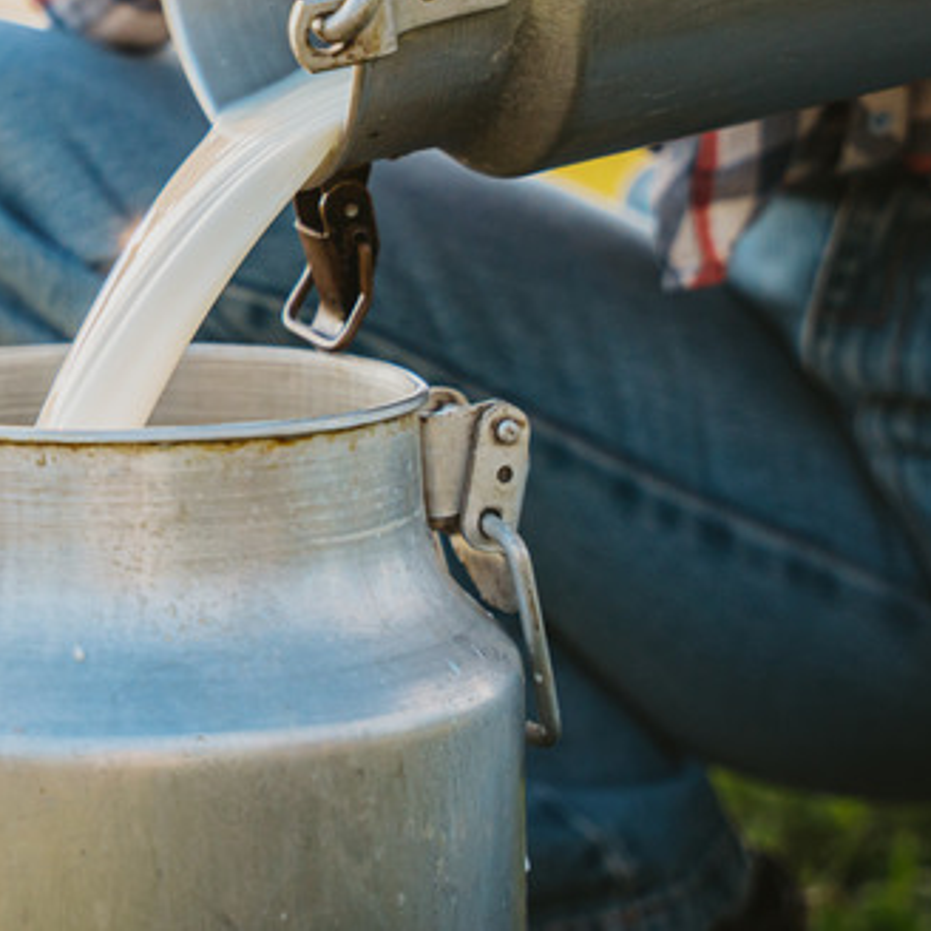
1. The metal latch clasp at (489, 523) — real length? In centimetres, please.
It measures roughly 11.0 cm.
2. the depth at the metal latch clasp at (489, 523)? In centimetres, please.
Somewhere near 97.6 cm.
